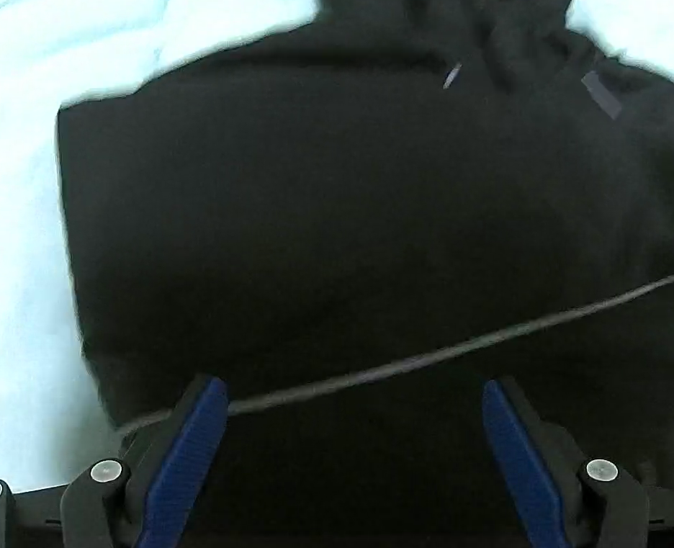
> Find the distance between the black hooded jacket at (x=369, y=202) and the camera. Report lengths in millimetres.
Estimated at 185 millimetres.
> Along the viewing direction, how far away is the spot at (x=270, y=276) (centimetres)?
Depth: 16.1 centimetres.
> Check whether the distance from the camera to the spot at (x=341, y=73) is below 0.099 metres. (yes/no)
No.
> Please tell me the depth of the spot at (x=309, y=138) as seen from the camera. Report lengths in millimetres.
I'd estimate 191 millimetres.
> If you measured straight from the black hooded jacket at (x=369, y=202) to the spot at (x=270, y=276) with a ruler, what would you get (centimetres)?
Around 5.4 centimetres.
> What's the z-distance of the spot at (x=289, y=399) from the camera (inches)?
Looks like 5.9 inches.
